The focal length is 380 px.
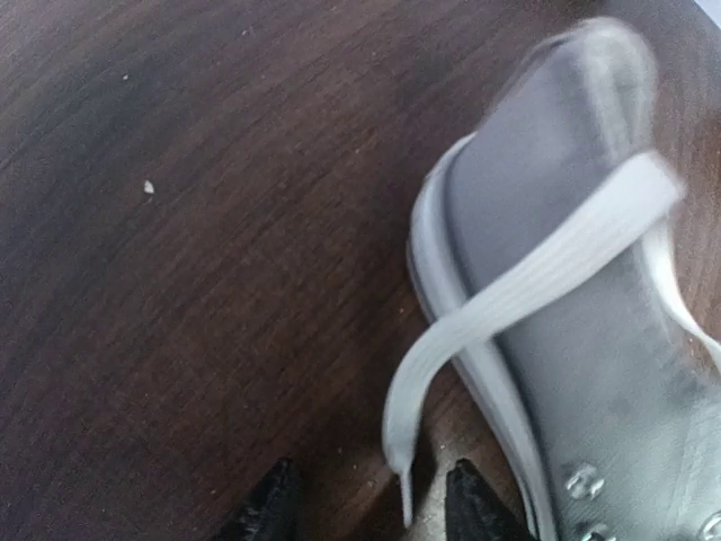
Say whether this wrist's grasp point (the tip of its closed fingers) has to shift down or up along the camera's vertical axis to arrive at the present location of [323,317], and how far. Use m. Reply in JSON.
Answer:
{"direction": "up", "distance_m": 0.043}

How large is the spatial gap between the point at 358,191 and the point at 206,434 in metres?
0.086

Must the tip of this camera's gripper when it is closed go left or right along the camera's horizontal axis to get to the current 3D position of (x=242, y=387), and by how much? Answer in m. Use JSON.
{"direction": "left", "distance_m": 0.037}

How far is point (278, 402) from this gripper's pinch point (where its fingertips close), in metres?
0.033

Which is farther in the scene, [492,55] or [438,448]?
[492,55]

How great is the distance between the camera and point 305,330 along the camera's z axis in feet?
0.344

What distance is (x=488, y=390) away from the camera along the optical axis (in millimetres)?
102

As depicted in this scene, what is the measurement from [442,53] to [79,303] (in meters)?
0.161

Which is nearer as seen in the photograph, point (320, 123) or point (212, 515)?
point (212, 515)

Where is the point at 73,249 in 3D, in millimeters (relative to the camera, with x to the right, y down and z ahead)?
(-95, -10, 96)

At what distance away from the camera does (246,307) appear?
0.103 metres

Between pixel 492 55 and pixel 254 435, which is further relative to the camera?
pixel 492 55

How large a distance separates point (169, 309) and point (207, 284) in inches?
0.54

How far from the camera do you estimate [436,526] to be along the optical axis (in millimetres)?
99

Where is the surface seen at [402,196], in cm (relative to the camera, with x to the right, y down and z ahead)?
(1.0, -2.7, 11.8)

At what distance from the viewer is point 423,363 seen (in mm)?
104

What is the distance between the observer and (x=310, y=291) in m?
0.107

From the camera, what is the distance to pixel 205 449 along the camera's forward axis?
0.093 m

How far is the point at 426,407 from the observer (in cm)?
10.6

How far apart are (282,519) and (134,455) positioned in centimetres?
5.6

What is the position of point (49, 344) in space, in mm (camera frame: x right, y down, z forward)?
(-102, 20, 89)

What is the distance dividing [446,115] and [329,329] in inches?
3.41

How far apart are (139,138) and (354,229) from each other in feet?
0.267

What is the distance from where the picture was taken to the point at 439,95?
0.423 feet

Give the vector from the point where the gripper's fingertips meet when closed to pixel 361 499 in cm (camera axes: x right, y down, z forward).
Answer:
(-0.4, 1.0, 0.5)
